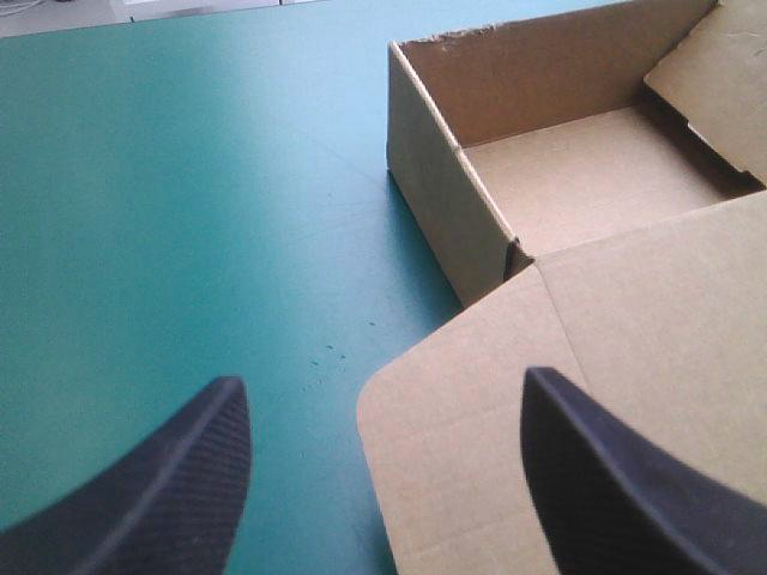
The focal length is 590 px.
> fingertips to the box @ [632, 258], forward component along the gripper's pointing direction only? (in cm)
Approximately 14.0 centimeters.
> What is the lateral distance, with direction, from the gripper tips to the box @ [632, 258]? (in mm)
110 millimeters to the right.
